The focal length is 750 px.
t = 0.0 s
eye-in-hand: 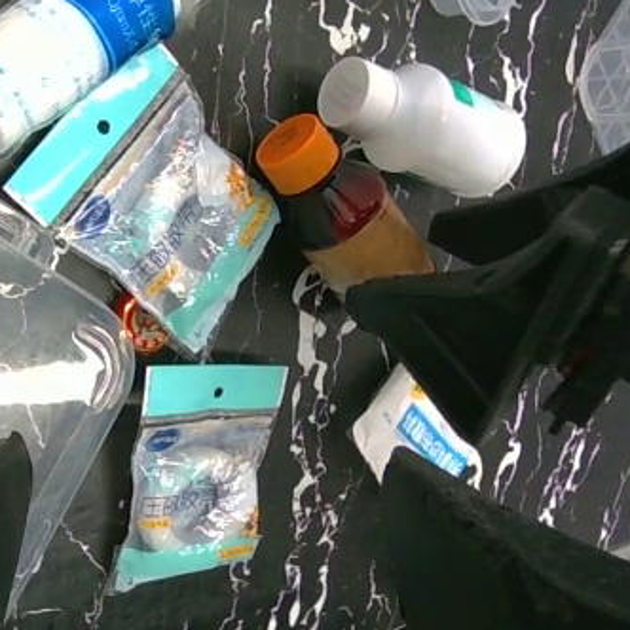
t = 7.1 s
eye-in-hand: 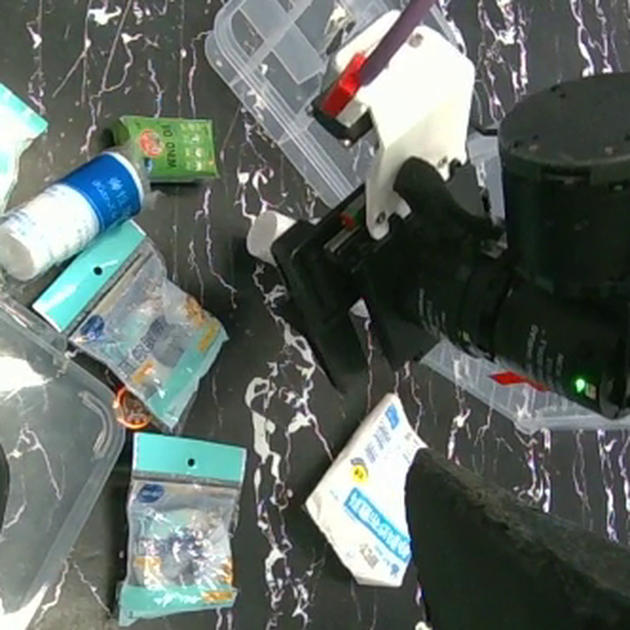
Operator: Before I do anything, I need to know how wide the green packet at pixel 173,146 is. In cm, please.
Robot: It measures about 3.6 cm.
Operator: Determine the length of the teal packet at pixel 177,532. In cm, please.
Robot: 9.1 cm, roughly.
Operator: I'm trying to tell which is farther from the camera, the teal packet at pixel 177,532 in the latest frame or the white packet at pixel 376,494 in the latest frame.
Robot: My answer is the white packet.
